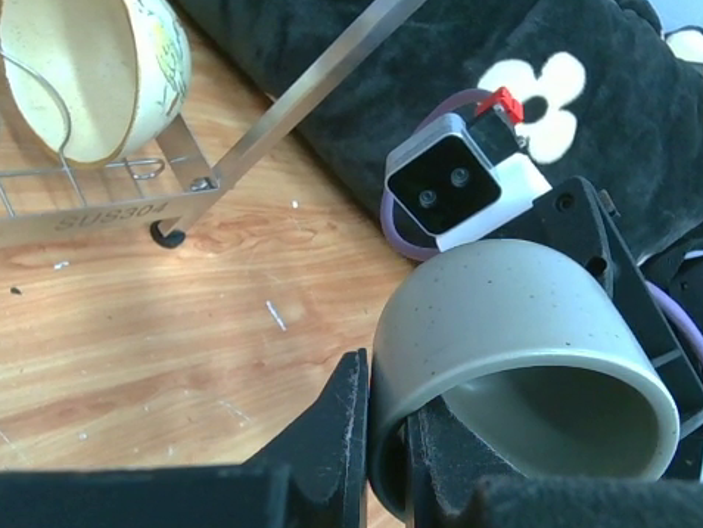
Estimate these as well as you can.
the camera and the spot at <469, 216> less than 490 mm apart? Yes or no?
yes
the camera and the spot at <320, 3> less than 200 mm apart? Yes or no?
no
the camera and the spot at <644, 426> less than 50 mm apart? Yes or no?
no
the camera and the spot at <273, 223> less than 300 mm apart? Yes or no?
no
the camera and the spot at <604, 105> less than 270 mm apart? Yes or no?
no
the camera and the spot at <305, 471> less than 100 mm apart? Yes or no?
yes
